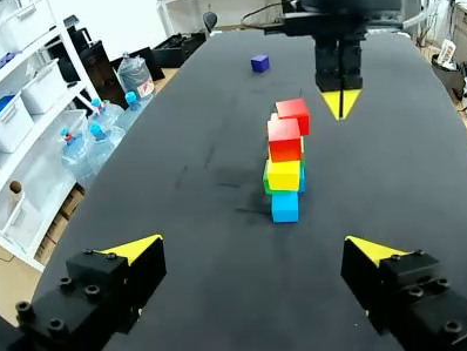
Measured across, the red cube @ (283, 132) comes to three centimetres.
